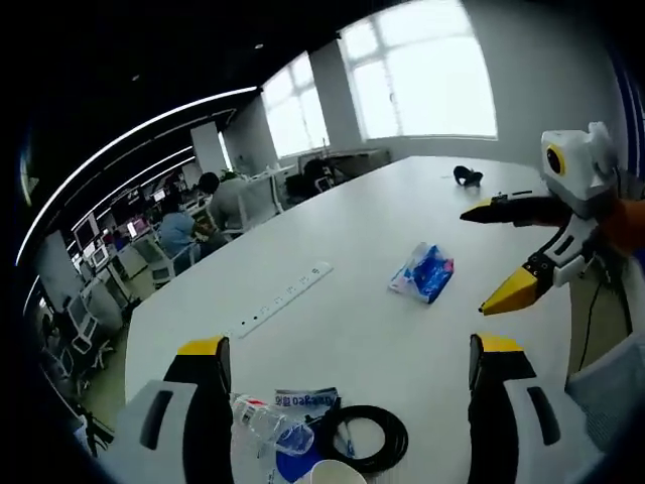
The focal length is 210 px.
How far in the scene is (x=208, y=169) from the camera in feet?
14.36

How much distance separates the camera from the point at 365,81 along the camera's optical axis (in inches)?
82.95

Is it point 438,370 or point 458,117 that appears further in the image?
point 458,117

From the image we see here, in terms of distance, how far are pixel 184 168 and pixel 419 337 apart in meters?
6.54

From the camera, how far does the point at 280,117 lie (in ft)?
11.56

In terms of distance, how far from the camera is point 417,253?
1.441ft

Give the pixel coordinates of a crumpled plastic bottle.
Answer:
(270,430)

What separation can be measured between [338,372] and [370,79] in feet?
9.61

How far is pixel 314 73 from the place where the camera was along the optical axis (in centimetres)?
241.3

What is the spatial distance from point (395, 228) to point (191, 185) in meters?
6.20

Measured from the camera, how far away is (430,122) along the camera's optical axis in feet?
6.31

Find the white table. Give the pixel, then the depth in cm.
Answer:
(343,252), 60.2 cm

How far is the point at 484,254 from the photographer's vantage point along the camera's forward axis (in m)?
0.45

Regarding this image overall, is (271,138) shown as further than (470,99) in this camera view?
Yes

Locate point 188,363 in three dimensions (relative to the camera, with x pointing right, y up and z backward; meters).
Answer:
(-0.067, -0.050, -0.064)

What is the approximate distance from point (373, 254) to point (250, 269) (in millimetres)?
390

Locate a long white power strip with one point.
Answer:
[277, 299]

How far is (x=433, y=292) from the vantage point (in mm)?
379

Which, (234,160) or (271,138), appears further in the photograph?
(234,160)

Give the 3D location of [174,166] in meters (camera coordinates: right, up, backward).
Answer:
(-4.634, 2.244, -4.160)
